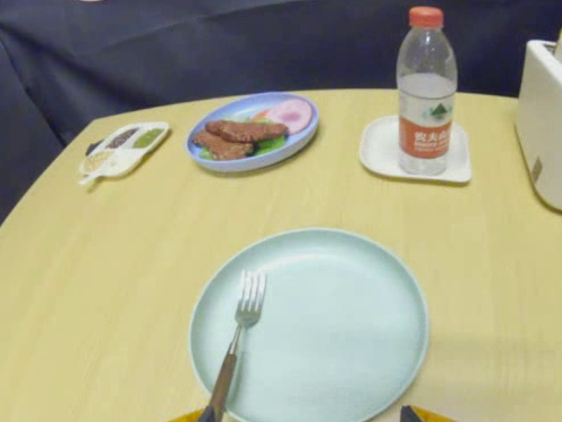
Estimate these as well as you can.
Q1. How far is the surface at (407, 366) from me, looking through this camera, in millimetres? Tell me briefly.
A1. Somewhere near 244 mm.

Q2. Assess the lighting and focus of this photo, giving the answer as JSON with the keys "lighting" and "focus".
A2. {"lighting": "bright", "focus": "slightly soft"}

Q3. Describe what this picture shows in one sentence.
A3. A fork rests on a pale green plate on a light wooden table, with a plate of meat, a small divided dish, a water bottle on a white tray and part of a white object behind it.

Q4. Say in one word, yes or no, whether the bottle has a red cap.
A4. Yes

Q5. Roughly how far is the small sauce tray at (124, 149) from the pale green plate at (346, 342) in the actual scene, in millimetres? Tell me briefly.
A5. Roughly 549 mm.

